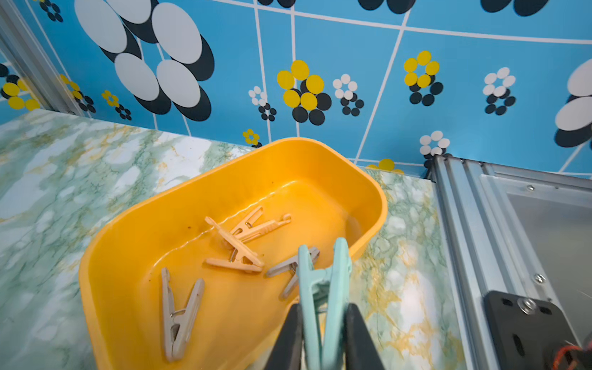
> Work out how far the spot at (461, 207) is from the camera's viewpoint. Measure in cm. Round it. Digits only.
31
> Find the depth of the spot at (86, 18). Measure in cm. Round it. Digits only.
42
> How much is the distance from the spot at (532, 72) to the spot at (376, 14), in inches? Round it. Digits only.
9
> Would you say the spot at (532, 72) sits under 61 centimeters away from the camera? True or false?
true
